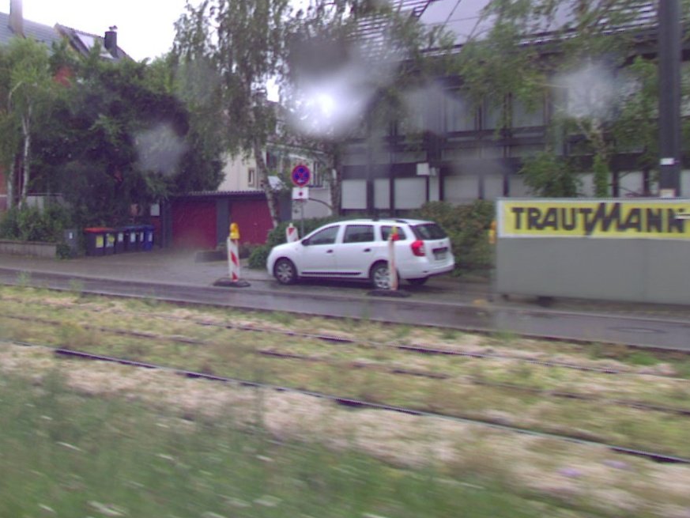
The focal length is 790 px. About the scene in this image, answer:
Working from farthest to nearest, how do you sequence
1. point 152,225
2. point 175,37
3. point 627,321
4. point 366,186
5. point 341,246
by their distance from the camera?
point 152,225, point 366,186, point 175,37, point 341,246, point 627,321

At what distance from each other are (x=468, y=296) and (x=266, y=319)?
647 cm

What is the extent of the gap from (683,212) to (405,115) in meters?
8.26

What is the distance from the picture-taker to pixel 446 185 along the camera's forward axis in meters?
25.9

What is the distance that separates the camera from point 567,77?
1919cm

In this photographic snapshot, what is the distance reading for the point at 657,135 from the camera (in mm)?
19544

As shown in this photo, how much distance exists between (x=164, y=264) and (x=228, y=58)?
26.6ft

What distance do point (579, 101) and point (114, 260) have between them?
1781 centimetres

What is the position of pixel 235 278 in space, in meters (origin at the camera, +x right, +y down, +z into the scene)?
(-3.01, 0.54, 21.53)

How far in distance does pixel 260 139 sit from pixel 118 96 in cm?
993

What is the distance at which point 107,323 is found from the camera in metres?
11.6

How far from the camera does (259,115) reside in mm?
24574

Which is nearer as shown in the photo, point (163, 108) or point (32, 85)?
point (32, 85)

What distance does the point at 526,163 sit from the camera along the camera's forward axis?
23.8m

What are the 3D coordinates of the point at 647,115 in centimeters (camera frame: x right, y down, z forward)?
(656, -314, 1892)

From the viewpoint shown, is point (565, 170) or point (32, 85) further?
point (32, 85)

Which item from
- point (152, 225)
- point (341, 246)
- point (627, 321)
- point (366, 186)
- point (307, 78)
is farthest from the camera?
point (152, 225)

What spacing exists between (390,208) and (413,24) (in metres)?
7.55

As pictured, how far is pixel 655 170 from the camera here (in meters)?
20.8

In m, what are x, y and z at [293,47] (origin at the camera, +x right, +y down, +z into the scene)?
(-1.30, -5.18, 19.80)

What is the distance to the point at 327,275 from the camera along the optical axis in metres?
18.4

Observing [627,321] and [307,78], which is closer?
[627,321]

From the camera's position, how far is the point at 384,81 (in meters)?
20.8
